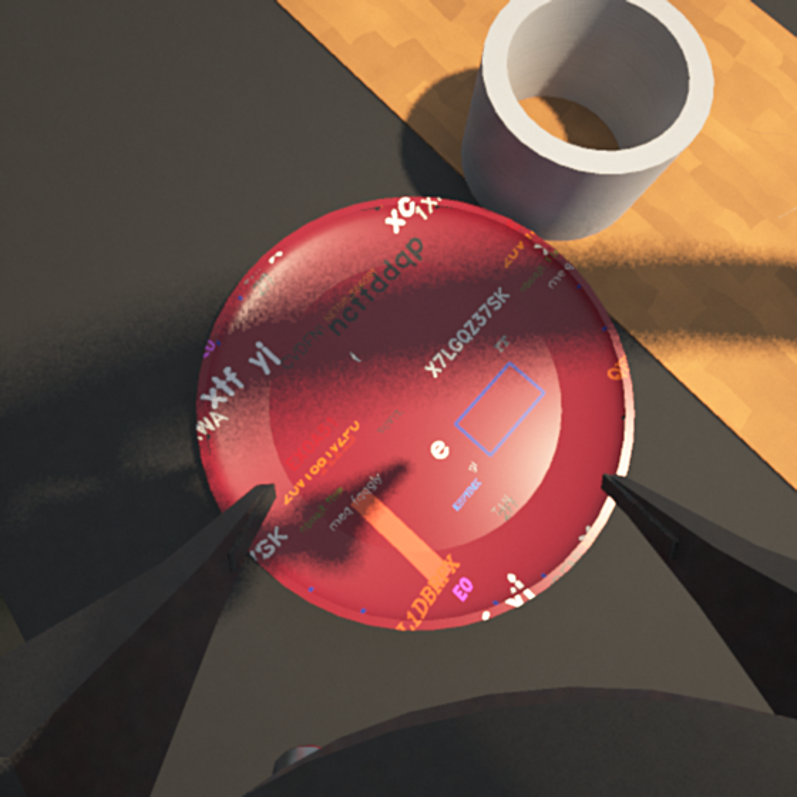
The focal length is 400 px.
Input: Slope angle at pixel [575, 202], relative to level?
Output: ~90 deg
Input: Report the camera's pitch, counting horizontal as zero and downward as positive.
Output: ~81 deg
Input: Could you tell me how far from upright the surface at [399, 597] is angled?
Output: ~64 deg
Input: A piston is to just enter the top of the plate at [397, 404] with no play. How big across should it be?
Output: ~184 millimetres
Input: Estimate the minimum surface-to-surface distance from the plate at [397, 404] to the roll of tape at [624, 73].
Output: ~5 millimetres
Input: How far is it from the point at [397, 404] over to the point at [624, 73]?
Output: ~194 millimetres
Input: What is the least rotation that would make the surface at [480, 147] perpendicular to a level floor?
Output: ~0 deg
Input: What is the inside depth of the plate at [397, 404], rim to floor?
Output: ~11 millimetres
